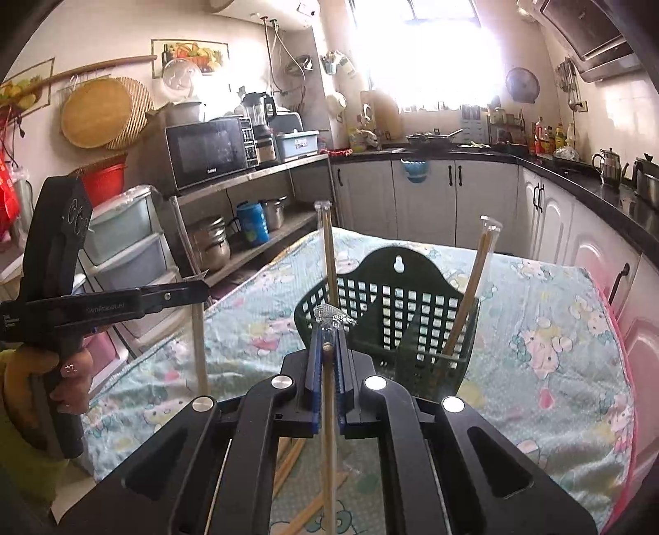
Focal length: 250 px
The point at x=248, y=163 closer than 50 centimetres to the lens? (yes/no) No.
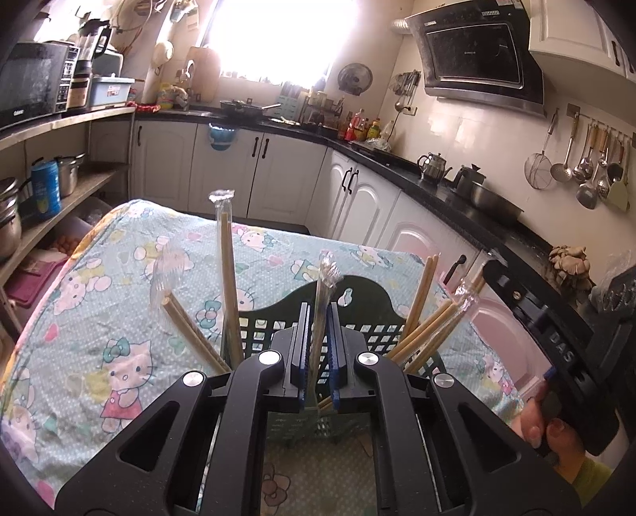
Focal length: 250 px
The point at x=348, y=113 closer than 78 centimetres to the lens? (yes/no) No.
